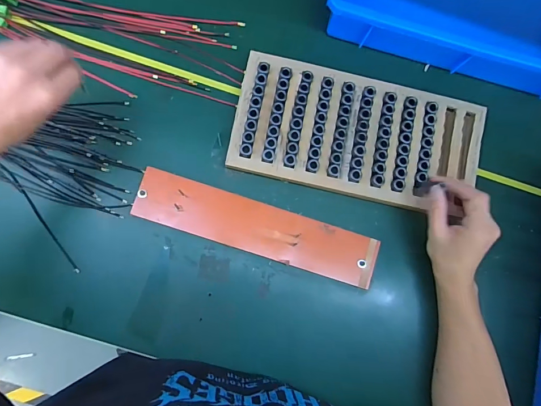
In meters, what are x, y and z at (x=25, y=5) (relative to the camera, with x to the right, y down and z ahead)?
(-0.348, -0.279, 0.500)

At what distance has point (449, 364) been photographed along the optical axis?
17.97 inches

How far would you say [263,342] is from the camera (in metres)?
0.455

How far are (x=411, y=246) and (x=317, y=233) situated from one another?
12.9 cm

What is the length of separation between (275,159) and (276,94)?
93 millimetres

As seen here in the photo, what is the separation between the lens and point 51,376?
38.79 inches

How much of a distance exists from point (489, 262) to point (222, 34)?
0.522 metres

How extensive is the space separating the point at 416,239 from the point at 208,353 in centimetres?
32.0

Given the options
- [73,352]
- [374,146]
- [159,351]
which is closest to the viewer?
[159,351]

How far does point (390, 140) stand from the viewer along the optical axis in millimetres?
498

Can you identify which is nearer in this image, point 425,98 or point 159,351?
point 159,351

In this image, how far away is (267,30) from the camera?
21.32 inches

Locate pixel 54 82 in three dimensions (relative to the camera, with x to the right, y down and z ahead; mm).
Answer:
(-221, -122, 354)

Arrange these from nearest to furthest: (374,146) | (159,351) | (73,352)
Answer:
(159,351)
(374,146)
(73,352)

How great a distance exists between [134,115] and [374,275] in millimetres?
409

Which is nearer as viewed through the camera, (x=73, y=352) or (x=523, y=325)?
(x=523, y=325)

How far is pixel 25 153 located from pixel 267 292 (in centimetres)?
37.8

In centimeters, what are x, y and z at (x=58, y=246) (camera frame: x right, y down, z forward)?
(-28.4, 5.9, 45.0)

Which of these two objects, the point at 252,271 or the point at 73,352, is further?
the point at 73,352

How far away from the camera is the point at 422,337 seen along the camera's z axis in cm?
47.7

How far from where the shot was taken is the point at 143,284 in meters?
0.459

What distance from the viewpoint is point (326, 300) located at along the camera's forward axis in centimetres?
48.0

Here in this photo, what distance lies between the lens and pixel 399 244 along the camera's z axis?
0.487m
